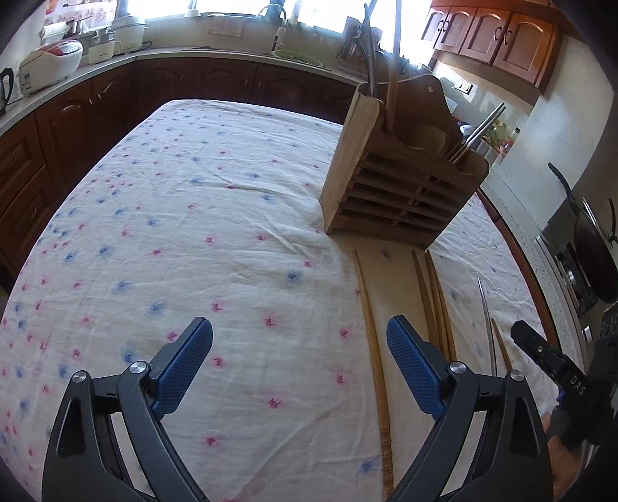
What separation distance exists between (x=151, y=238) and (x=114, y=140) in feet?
4.140

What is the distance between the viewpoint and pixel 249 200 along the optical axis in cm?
23.8

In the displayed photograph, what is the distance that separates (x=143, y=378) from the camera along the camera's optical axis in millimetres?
60

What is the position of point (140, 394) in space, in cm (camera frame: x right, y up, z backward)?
(-4.9, -4.4, -5.3)

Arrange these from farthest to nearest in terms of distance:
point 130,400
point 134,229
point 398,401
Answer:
point 134,229 → point 398,401 → point 130,400

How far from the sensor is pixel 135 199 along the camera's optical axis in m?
0.199

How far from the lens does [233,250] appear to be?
195 millimetres

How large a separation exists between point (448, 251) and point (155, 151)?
0.422m

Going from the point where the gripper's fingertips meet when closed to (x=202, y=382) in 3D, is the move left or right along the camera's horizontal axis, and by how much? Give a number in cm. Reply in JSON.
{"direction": "left", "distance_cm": 5.9}

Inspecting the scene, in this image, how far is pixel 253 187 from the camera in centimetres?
25.4

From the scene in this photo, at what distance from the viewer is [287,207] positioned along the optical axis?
0.247m

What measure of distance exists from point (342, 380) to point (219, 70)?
1.311 metres

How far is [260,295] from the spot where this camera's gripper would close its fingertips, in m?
0.053

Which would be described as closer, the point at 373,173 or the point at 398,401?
the point at 398,401

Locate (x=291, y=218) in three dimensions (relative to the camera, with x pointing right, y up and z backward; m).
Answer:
(-0.006, 0.035, -0.237)

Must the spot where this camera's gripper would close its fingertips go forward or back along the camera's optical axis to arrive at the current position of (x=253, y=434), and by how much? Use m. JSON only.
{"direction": "back", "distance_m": 0.018}

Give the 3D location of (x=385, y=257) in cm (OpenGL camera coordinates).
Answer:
(9.3, -0.4, -24.0)

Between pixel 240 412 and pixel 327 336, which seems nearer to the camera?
pixel 240 412

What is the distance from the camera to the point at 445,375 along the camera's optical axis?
0.064 metres

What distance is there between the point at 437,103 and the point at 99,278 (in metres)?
0.356

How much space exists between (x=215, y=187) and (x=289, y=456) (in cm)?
24.9

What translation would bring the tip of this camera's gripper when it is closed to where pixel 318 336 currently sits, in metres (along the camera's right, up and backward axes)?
(0.015, -0.026, -0.037)

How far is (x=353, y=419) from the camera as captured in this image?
132 mm

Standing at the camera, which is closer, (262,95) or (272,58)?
(272,58)

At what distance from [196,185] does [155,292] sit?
0.131m

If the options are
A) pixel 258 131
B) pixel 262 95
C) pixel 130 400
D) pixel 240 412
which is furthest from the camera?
pixel 262 95

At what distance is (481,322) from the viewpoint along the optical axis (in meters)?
0.220
